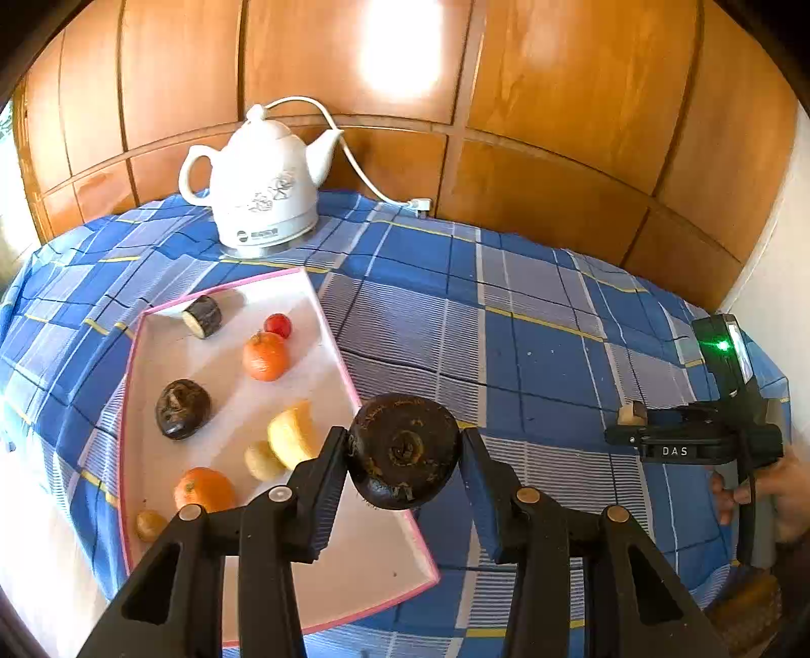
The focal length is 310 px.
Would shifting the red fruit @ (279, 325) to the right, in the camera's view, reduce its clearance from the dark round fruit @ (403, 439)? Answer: yes
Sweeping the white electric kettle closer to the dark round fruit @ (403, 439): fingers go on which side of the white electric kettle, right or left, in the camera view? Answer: left
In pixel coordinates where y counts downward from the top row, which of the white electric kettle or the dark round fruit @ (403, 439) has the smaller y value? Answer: the white electric kettle
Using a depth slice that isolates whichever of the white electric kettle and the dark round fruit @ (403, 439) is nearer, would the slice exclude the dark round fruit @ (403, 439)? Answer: no
